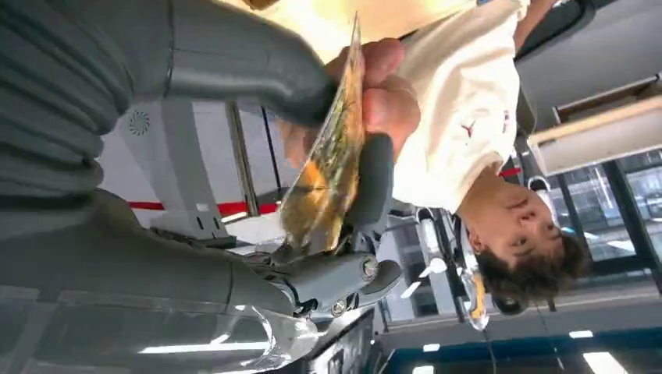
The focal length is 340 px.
Between the spot at (x=259, y=213) and the spot at (x=138, y=150), the more distant from the lens is the spot at (x=259, y=213).
Between the spot at (x=178, y=202) and the spot at (x=621, y=148), the more distant from the lens is the spot at (x=621, y=148).
Between the spot at (x=154, y=209) and the spot at (x=528, y=129), the more distant from the lens is the spot at (x=528, y=129).
The estimated depth of the spot at (x=471, y=271) from the camera is 5.8 feet.
As the crow flies, the spot at (x=138, y=150) to the spot at (x=154, y=209) is 0.8 feet.
The vector from the spot at (x=621, y=148) to the spot at (x=471, y=271) has a length of 4.6 feet.
